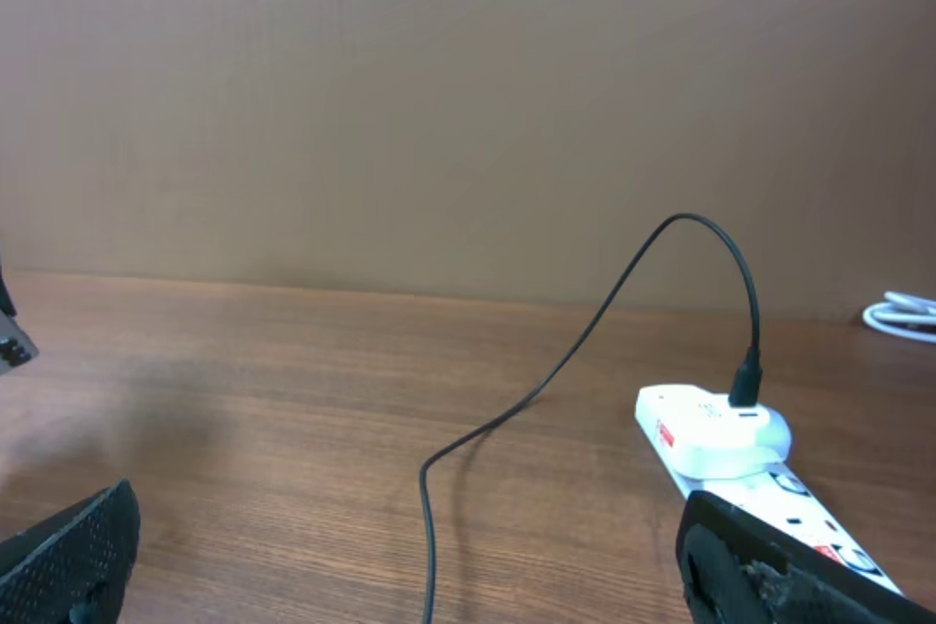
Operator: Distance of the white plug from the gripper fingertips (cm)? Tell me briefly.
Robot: Close to 28.4 cm.
